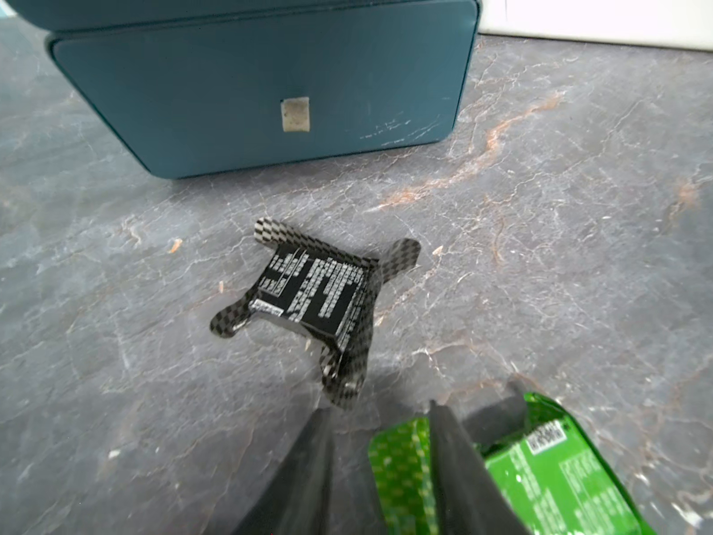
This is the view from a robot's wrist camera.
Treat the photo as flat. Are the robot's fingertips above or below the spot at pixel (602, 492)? above
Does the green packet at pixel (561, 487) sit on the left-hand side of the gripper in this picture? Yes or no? no
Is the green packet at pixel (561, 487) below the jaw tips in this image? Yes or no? yes
